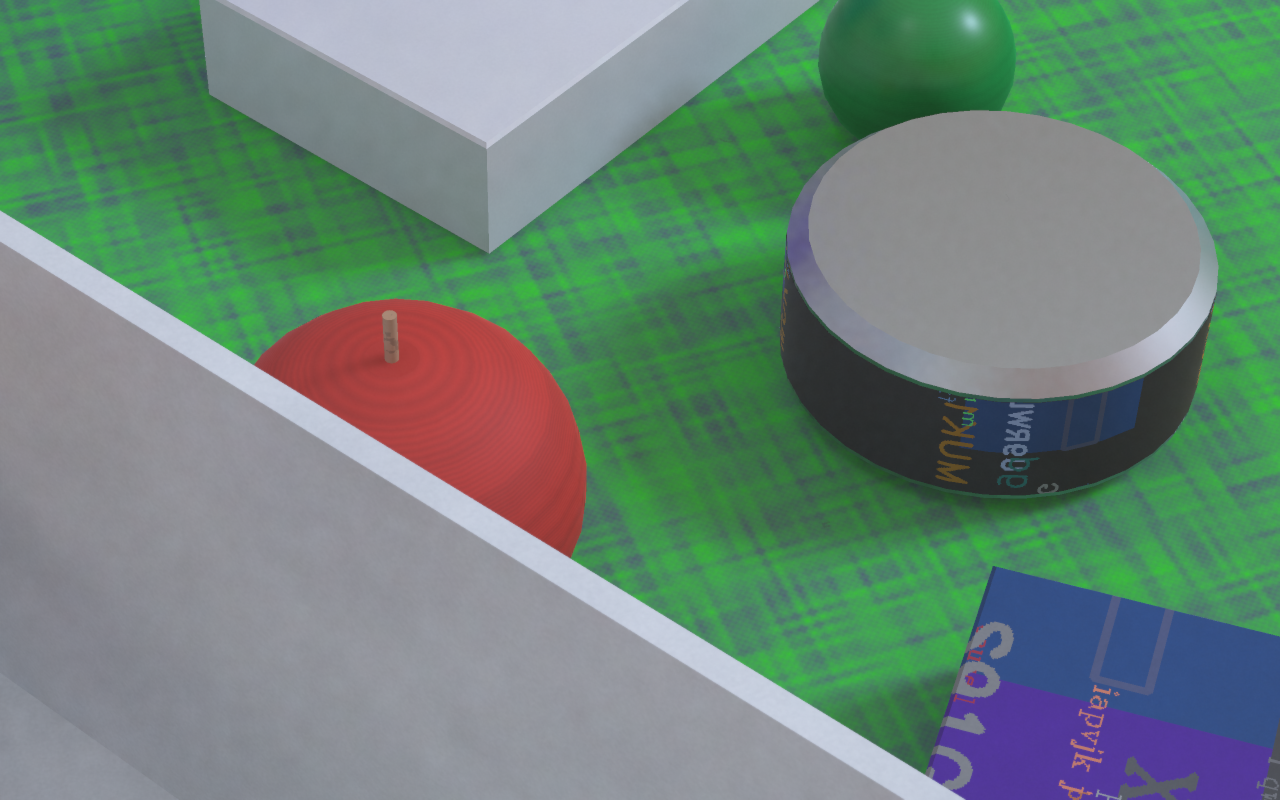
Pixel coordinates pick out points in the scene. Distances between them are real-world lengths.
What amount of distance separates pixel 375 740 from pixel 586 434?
0.142m

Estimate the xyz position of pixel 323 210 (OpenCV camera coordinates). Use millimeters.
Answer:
(-68, -41, 632)

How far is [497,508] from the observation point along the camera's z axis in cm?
50.3

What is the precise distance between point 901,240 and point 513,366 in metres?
0.097

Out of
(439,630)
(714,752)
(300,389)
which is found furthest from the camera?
(300,389)

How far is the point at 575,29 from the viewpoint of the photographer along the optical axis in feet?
2.065

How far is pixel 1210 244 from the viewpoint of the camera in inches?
22.83

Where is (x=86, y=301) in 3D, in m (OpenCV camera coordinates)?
(-0.082, -0.015, 0.435)

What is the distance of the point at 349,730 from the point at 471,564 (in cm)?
6.3

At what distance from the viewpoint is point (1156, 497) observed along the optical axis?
57.5 centimetres

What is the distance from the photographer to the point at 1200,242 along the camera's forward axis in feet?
1.890

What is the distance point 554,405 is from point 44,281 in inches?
4.33

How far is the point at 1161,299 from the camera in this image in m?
0.564

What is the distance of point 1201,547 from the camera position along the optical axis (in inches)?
22.26

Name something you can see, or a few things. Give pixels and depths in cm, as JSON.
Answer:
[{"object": "can", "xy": [996, 303], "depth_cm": 56.2}]

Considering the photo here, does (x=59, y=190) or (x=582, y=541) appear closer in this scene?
(x=582, y=541)

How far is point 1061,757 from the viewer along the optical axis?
49.2 cm

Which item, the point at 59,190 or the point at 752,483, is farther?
the point at 59,190
